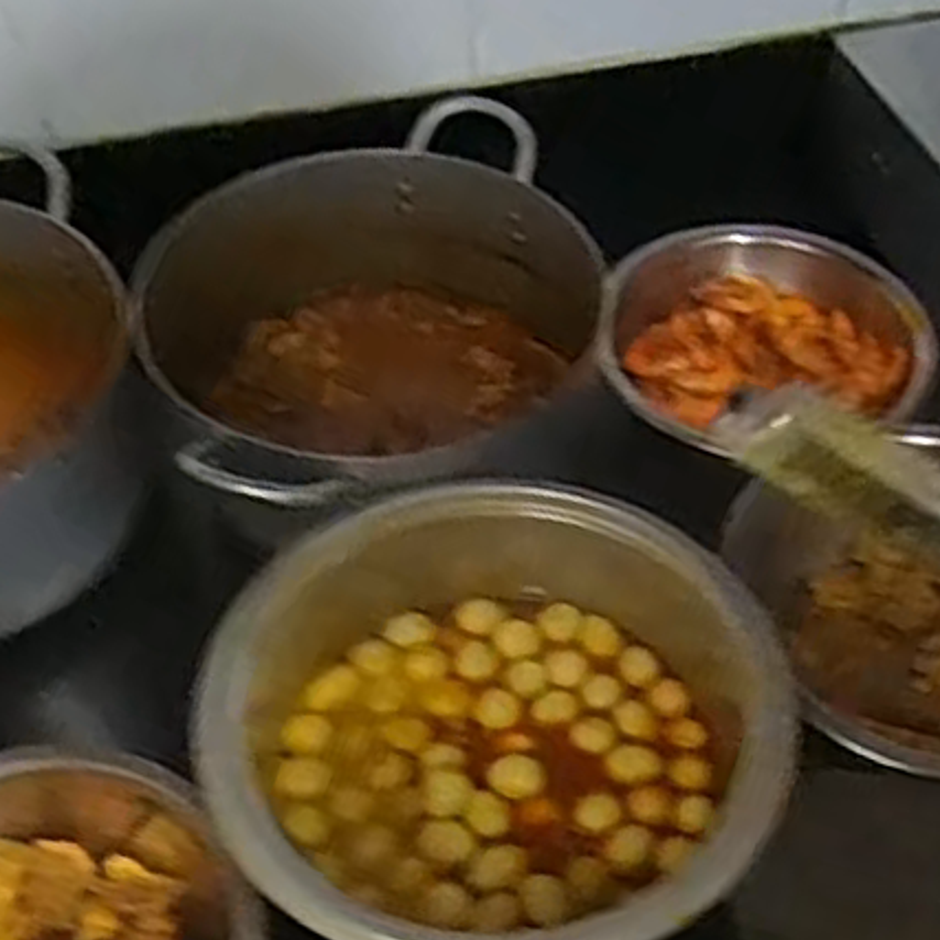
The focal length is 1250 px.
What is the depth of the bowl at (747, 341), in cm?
83.6
